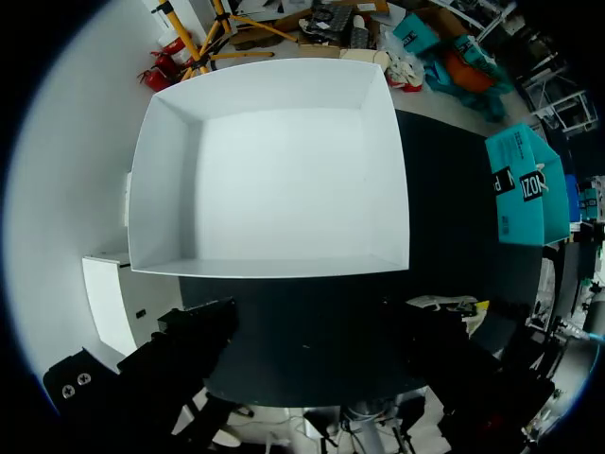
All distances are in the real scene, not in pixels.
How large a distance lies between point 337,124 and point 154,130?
0.343 m

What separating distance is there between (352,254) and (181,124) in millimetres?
437

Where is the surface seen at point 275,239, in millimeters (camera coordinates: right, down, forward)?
(-56, 13, 345)

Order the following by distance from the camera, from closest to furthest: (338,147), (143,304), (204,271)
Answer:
(204,271)
(338,147)
(143,304)

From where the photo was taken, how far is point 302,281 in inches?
13.63

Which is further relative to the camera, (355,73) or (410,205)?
(410,205)

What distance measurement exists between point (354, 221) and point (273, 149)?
0.196 metres

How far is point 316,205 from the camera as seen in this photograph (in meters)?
0.345

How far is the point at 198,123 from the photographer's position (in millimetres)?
341

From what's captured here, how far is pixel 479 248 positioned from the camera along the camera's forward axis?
348 mm

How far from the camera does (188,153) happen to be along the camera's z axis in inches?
13.48

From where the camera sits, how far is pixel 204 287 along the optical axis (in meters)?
0.345

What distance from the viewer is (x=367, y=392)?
34.8 centimetres

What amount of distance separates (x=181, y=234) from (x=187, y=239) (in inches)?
0.80

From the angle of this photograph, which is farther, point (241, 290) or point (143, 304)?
point (143, 304)

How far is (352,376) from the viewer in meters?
0.348

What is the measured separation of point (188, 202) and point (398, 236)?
0.372m

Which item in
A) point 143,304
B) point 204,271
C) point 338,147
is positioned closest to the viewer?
point 204,271

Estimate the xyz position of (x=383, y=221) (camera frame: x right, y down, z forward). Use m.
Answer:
(0.110, -0.015, 0.279)

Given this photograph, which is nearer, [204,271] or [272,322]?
[204,271]

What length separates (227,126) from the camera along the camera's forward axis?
0.342m

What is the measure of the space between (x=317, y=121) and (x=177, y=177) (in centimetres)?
29.9

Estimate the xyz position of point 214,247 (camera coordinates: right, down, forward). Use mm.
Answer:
(-176, 28, 345)
